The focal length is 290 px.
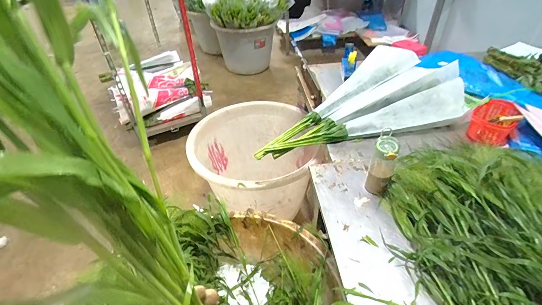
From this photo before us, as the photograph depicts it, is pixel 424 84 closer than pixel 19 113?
No

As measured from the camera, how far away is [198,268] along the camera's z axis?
3.137 feet

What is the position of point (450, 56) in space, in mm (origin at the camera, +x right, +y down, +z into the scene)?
(867, -463, 1399)

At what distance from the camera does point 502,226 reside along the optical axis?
2.292 feet

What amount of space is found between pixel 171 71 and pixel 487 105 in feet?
7.432

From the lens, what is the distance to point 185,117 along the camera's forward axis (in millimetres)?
2371

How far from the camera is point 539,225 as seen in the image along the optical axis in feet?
2.212

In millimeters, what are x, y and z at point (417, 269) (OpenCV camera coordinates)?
(364, 291, 719)

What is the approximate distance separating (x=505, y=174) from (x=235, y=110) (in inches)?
50.15

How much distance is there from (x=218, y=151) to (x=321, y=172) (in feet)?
3.000

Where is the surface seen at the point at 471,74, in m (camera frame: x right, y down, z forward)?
(0.950, -0.371, 1.375)

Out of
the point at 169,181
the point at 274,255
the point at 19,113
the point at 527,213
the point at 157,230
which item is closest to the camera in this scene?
the point at 19,113

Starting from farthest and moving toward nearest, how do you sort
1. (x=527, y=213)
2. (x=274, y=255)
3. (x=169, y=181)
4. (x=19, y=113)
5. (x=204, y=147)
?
(x=169, y=181)
(x=204, y=147)
(x=274, y=255)
(x=527, y=213)
(x=19, y=113)

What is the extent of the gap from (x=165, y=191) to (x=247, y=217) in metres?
1.183

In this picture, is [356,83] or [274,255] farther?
[356,83]

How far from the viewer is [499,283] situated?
2.071 feet

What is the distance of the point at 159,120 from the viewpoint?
2.315 meters

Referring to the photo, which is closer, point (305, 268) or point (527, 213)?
point (527, 213)

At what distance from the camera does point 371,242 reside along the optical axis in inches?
31.06

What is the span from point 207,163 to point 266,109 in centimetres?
47.4

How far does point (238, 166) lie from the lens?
74.97 inches

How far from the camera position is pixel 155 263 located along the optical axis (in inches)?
9.49

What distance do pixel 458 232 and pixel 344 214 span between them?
0.923ft
